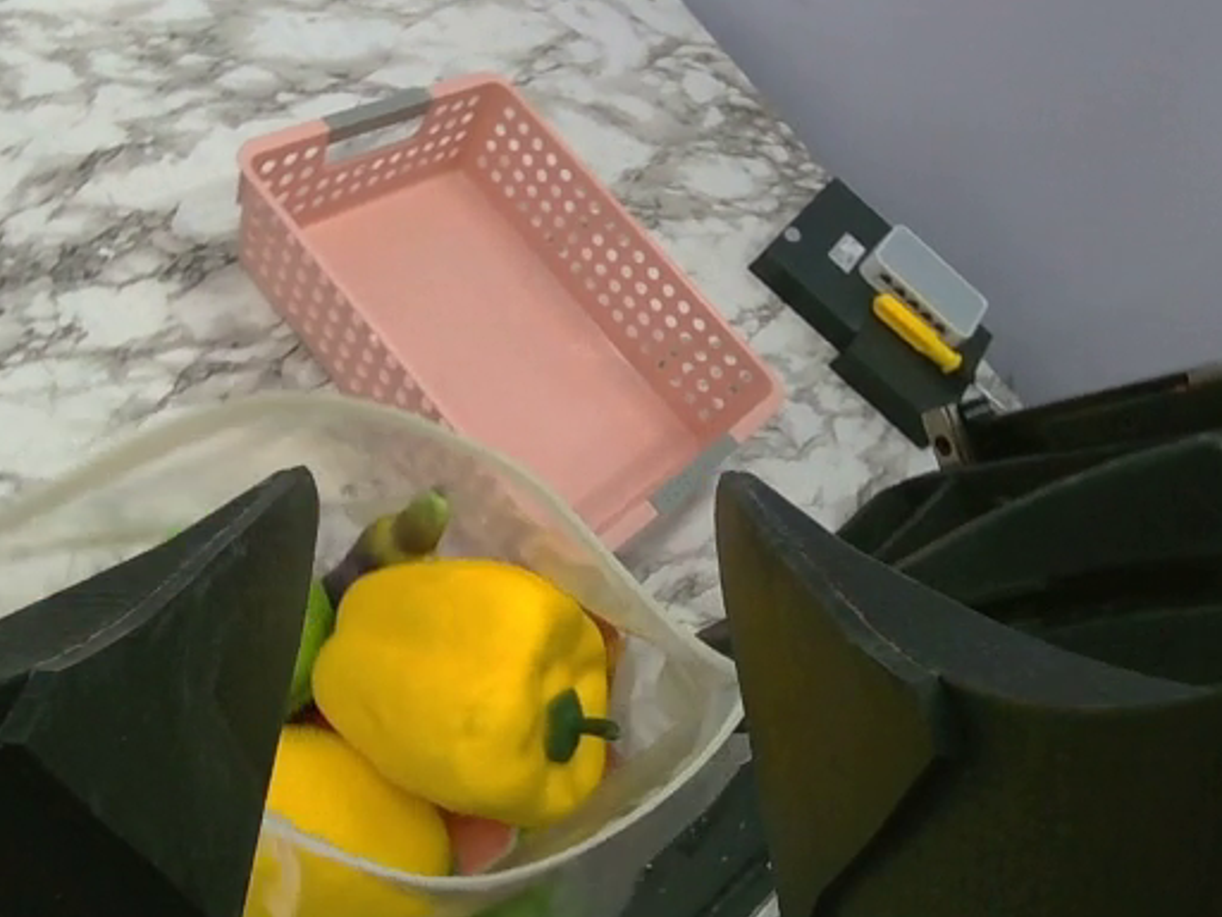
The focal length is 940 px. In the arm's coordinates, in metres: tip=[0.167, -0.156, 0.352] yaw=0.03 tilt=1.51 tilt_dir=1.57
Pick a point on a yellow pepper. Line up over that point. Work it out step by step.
Yellow pepper: pixel (461, 669)
Spot straight below the gripper: (223, 844)
Gap right in the image ~ 0.028 m
Gap up in the image ~ 0.008 m
Image right, in the arm's axes = (cos(yaw), sin(yaw)) = (cos(0.03), sin(0.03)) = (1.000, 0.030)
Image up, in the arm's axes = (-sin(yaw), cos(yaw)) = (-0.030, 1.000)
Move = gap right * image right + gap up * image up = 0.028 * (1.000, 0.030) + 0.008 * (-0.030, 1.000) = (0.028, 0.009) m
New position = tip + move = (0.167, -0.156) + (0.028, 0.009) = (0.195, -0.147) m
Length of the move = sqrt(0.028**2 + 0.009**2) = 0.029 m
Lined up to begin with (within 0.02 m)? 0.029 >= 0.02, so no
